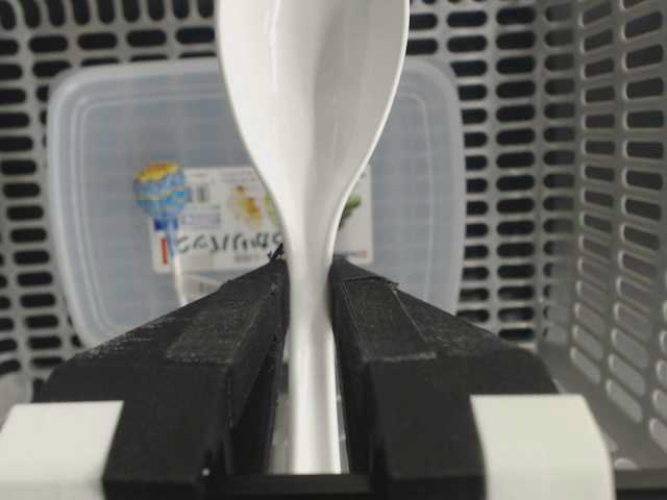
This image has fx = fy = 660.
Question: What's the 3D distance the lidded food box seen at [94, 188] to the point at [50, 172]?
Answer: about 23 millimeters

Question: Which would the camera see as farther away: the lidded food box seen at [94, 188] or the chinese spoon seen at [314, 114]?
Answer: the lidded food box

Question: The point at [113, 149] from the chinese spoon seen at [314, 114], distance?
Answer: about 198 millimeters

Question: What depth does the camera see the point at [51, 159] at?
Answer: about 336 millimeters

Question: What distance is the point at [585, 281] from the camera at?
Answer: about 407 millimeters

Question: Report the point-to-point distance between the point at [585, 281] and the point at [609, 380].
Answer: about 61 millimeters

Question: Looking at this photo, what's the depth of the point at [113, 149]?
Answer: about 338 millimeters

